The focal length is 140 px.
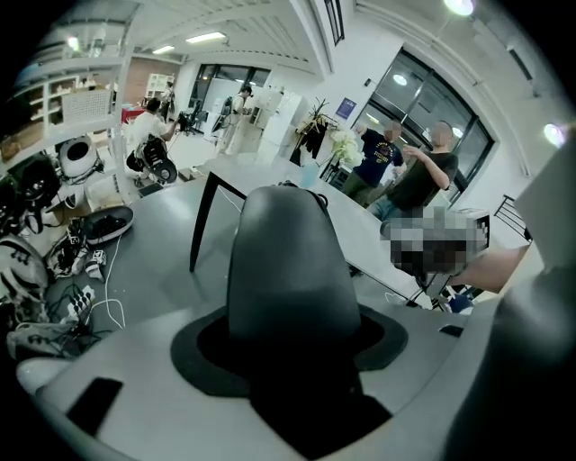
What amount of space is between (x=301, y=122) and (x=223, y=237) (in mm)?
2778

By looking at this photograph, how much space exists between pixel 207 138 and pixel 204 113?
80.1 cm

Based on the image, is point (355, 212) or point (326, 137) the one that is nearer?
point (355, 212)

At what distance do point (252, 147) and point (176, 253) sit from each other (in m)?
2.966

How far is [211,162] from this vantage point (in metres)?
0.411

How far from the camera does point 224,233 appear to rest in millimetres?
1129

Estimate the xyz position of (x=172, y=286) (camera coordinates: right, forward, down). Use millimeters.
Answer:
(-728, 655, 357)

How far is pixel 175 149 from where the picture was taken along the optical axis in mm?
2103

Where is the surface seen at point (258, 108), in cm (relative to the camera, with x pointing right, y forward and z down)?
(-66.4, 233.7, -263.6)

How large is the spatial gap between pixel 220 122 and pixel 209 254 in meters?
2.906

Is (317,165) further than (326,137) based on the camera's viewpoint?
No

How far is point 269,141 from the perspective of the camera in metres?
2.651

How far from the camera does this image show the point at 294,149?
288.1cm

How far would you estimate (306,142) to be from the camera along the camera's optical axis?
2705 millimetres

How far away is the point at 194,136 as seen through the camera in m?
2.987

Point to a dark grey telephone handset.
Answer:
(290,271)

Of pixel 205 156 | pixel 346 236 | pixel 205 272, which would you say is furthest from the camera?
pixel 205 156

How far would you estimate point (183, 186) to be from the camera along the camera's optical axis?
4.449 ft
